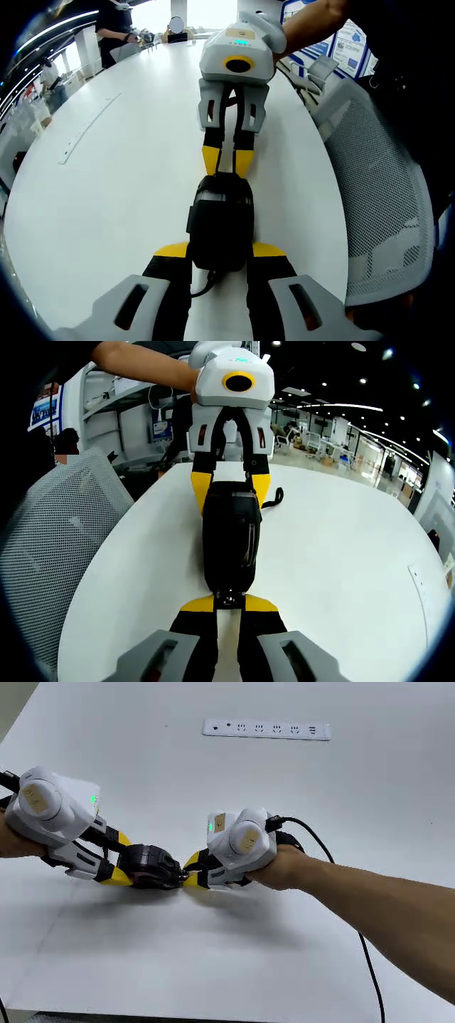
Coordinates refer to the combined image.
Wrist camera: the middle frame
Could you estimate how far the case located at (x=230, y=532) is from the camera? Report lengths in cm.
10.9 cm
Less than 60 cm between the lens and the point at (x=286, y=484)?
yes
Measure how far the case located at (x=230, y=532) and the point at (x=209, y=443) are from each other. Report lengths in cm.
9.7 cm
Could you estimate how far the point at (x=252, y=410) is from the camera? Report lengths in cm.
13.3 cm
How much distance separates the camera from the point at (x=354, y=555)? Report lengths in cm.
16.6 cm
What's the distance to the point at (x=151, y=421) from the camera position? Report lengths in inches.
74.2 in
